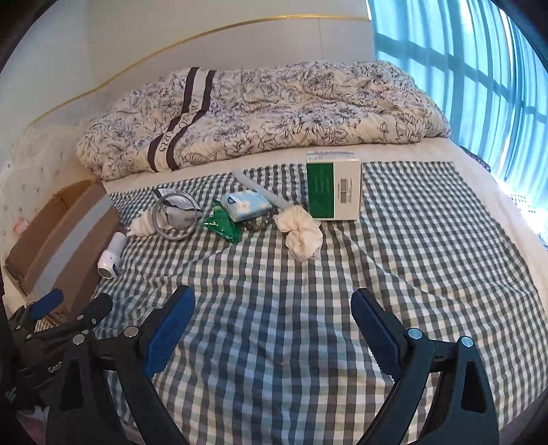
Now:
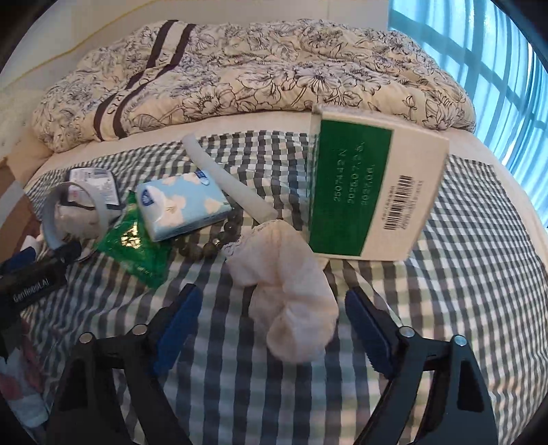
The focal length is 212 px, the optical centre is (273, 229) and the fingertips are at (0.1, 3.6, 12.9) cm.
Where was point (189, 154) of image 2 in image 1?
[239, 181]
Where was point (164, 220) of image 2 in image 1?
[241, 211]
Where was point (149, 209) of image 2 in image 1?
[233, 205]
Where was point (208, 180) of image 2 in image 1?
[258, 193]
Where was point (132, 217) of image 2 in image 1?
[220, 211]
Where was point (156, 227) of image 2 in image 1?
[238, 213]
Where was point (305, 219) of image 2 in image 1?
[309, 208]
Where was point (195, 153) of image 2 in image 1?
[244, 180]
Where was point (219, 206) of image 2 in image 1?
[266, 205]
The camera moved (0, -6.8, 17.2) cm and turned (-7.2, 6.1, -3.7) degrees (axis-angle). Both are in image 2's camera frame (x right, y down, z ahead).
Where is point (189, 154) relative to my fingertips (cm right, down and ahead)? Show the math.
Same point in image 1: (239, 181)
Lens distortion: too large to triangulate
Estimated depth: about 25.3 cm
Right of the camera: about -11.3 cm
Down from the camera: about -10.0 cm
Offset = (right, down, depth) - fingertips = (-11.3, -10.0, 25.3) - (0.1, 3.6, 12.9) = (-11.4, -13.6, 12.4) cm
Between the fingers? no
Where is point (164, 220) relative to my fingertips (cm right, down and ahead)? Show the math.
Same point in image 1: (241, 211)
Lens distortion: too large to triangulate
Estimated depth: about 14.1 cm
Right of the camera: about -8.1 cm
Down from the camera: about -0.6 cm
Offset = (right, down, depth) - fingertips = (-8.1, -0.6, 14.1) - (0.1, 3.6, 12.9) = (-8.2, -4.2, 1.2) cm
Between the fingers? no
